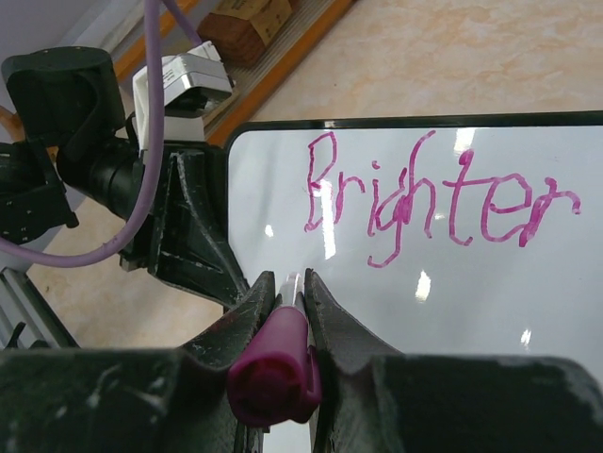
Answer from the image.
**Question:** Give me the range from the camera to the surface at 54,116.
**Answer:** 25.8 centimetres

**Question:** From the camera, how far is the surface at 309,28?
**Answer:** 55.2 centimetres

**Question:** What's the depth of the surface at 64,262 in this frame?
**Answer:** 20.9 centimetres

